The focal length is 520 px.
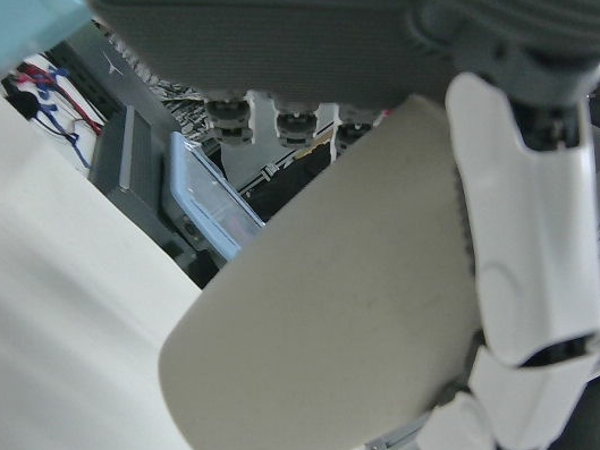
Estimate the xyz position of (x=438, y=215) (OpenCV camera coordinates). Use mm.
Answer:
(27, -2, 102)

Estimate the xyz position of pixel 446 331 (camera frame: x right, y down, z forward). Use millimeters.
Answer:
(30, 22, 107)

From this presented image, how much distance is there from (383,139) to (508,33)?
4.5 cm

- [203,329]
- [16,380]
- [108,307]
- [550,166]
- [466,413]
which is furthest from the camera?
[108,307]

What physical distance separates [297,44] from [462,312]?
61 mm

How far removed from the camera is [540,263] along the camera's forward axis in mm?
73

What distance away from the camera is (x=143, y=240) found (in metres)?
0.437

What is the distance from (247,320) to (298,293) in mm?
16

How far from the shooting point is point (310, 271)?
0.113 meters

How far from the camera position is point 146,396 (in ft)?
1.019

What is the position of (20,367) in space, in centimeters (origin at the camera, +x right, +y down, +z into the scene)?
(-12.9, 6.6, 24.1)

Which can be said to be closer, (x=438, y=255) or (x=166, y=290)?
(x=438, y=255)

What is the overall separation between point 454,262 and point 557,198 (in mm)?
34

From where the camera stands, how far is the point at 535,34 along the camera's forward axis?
2.46 inches

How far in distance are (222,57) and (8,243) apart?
24.9 cm

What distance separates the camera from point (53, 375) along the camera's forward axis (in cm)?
25.6

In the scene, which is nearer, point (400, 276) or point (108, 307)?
point (400, 276)

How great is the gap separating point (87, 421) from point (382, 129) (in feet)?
0.735

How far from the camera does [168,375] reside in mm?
138

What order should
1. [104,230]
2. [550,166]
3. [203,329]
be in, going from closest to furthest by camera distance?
[550,166] < [203,329] < [104,230]

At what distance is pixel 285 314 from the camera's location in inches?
4.63

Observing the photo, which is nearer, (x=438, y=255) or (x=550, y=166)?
(x=550, y=166)

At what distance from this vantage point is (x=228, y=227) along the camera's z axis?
656 mm
